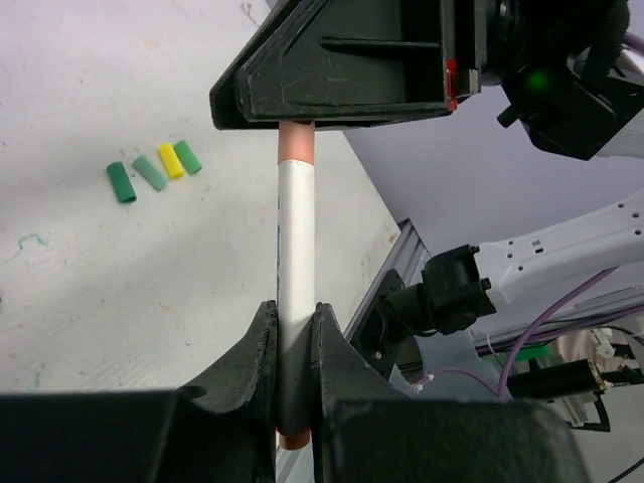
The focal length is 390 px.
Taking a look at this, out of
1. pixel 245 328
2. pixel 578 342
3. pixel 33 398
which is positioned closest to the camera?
pixel 33 398

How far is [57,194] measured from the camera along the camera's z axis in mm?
260

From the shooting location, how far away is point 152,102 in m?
0.36

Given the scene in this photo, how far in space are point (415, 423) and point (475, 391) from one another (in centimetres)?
74.8

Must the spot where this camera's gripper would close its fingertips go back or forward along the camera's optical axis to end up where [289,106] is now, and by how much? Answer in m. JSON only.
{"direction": "back", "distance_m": 0.026}

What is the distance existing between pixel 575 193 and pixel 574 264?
1.103 feet

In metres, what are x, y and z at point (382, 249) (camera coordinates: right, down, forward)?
(0.090, 0.007, 0.649)

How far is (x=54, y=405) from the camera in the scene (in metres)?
0.03

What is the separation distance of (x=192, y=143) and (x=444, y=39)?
299 mm

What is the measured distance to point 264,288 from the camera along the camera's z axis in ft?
1.26

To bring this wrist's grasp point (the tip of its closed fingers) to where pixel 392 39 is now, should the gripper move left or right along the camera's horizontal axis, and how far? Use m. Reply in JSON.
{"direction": "right", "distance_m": 0.033}

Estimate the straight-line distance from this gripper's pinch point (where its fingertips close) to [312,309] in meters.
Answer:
0.02

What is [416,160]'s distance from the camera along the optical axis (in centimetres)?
74.0

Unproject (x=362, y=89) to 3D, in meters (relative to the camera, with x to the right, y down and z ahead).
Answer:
(0.012, -0.055, 0.139)

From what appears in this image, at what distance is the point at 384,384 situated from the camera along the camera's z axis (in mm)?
76

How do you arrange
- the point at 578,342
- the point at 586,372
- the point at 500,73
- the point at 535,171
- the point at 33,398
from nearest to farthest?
the point at 33,398
the point at 500,73
the point at 535,171
the point at 586,372
the point at 578,342

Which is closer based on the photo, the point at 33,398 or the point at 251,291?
the point at 33,398

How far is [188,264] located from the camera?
323mm

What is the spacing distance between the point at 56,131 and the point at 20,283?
117mm

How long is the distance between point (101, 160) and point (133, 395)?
31.4 centimetres

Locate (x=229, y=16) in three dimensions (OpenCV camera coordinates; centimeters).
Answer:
(-13.9, -32.2, 54.9)

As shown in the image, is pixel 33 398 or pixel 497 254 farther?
pixel 497 254

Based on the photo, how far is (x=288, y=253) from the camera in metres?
0.12

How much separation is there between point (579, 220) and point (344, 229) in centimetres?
28.8

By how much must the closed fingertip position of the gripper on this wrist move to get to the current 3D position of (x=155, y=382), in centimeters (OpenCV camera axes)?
(-10.8, 6.9, 11.4)

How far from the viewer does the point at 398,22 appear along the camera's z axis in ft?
0.48

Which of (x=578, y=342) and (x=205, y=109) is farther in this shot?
(x=578, y=342)
